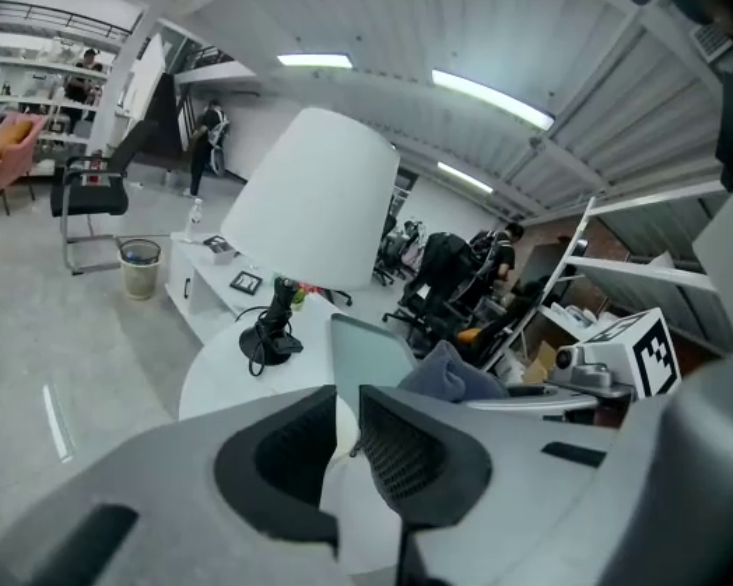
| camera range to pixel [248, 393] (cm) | 25.9 |
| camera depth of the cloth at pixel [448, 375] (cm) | 14.0 |
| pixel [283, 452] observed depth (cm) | 6.7 |
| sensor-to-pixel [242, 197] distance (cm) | 19.5 |
